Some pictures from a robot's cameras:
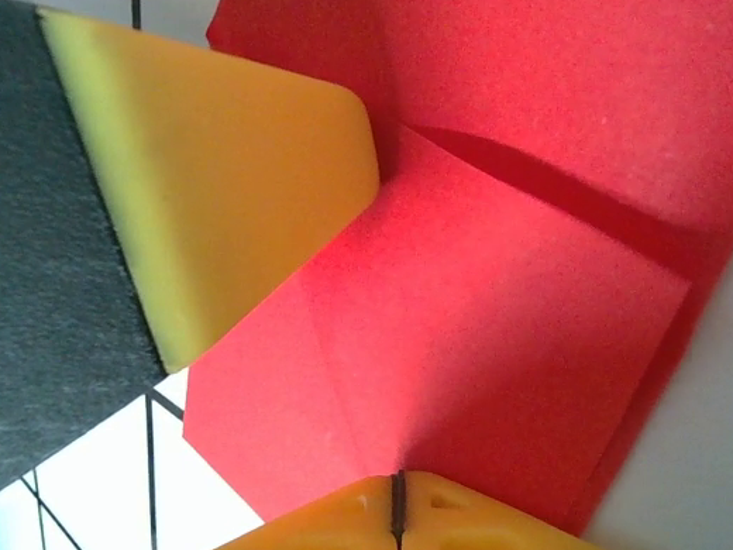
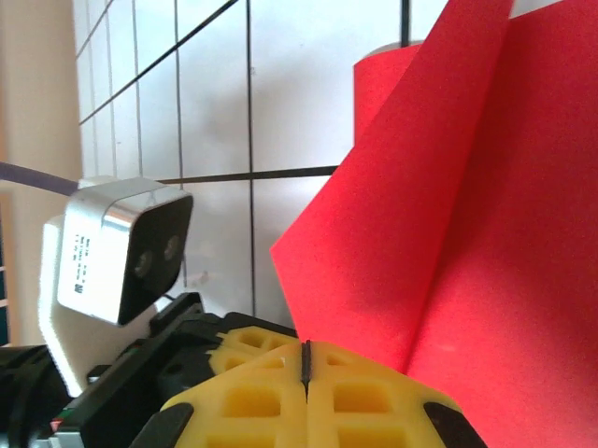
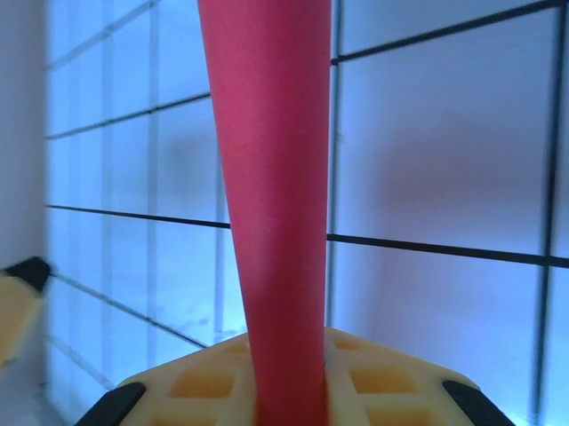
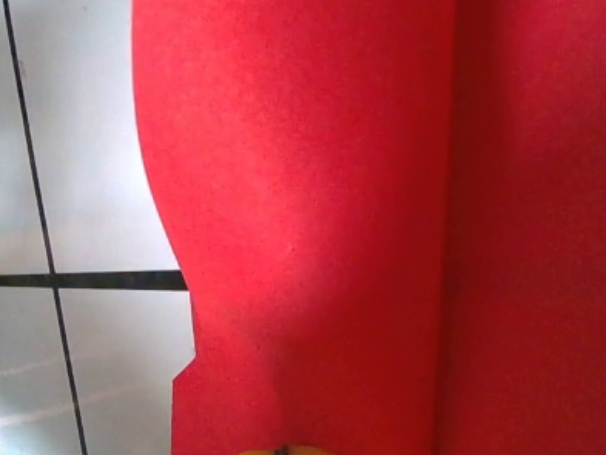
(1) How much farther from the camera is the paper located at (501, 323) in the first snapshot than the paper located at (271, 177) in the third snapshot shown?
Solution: 3.4 centimetres
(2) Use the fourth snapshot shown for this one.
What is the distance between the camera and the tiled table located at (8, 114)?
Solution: 16.9 centimetres
